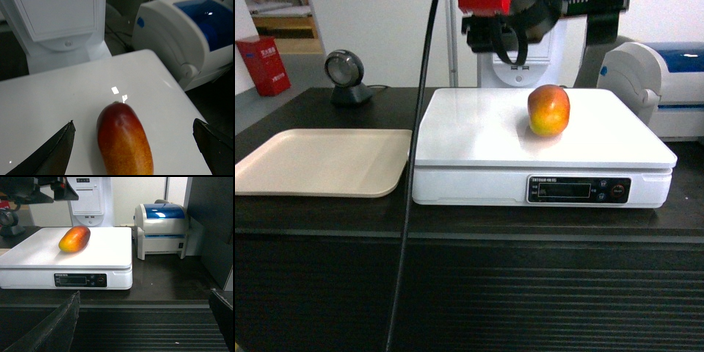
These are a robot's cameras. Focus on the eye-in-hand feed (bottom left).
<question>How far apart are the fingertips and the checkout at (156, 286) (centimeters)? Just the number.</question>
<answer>36.0</answer>
